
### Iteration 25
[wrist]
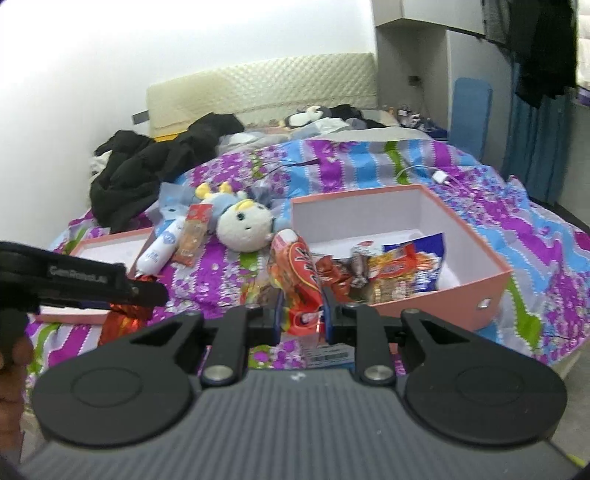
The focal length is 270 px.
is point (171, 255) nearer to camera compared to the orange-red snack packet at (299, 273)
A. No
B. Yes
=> A

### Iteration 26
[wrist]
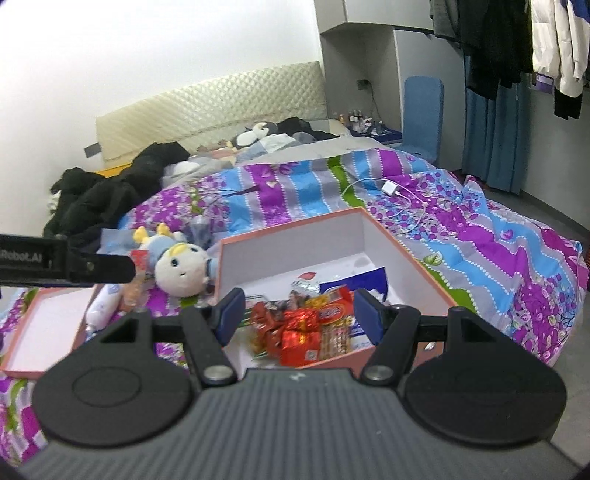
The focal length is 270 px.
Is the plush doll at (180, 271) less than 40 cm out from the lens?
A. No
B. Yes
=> A

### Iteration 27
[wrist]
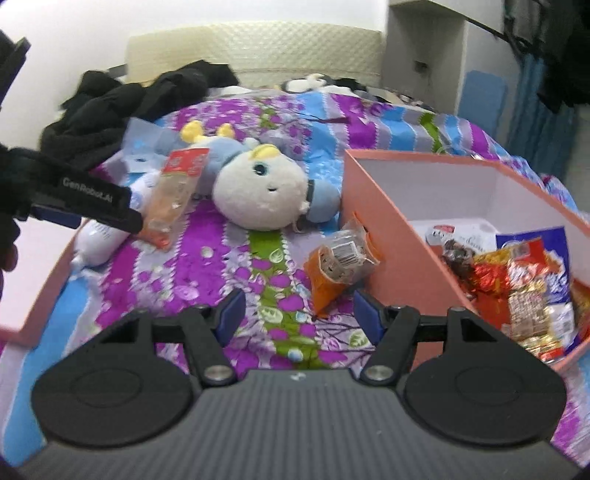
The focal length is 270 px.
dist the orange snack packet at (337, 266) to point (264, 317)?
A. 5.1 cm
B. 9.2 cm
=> B
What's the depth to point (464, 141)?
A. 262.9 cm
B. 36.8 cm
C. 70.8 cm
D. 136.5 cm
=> C
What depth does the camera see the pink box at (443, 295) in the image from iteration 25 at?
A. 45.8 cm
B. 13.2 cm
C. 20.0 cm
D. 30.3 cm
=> D
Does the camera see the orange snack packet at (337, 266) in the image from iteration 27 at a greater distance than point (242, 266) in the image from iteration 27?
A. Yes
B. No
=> B
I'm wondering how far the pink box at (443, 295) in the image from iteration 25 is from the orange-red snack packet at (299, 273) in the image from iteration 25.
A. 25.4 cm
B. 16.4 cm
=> A
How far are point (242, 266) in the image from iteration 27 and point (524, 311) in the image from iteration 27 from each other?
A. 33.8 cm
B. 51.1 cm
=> A
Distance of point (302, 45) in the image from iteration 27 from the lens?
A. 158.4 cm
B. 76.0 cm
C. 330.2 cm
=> A
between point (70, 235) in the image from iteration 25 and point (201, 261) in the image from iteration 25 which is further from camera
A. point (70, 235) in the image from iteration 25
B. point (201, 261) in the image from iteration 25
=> A
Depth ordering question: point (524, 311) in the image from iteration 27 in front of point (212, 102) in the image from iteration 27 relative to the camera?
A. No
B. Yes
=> B
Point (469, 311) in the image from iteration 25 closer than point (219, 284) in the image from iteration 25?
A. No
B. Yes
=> B
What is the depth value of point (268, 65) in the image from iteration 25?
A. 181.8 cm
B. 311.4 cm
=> A
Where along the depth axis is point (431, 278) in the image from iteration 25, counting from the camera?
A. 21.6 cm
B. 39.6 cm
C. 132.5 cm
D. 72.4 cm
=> B
